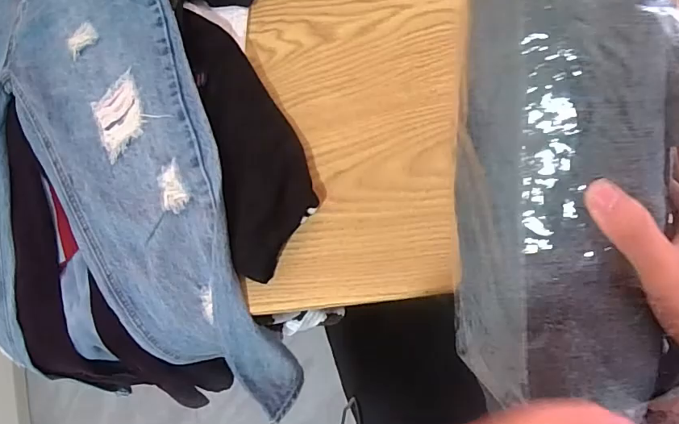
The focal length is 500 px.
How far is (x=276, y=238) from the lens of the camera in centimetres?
43.5

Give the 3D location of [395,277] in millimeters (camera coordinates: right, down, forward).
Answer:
(46, 54, 401)

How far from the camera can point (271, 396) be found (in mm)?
550

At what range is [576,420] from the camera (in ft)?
0.449

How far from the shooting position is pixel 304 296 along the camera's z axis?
431mm

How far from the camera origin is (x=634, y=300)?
20.7 centimetres

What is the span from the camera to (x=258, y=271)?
439mm

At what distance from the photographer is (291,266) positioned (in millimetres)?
442

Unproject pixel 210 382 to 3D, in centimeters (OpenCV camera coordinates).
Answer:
(-17.3, 20.4, 58.5)

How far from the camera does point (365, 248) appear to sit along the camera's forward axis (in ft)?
1.373

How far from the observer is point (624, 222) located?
193mm
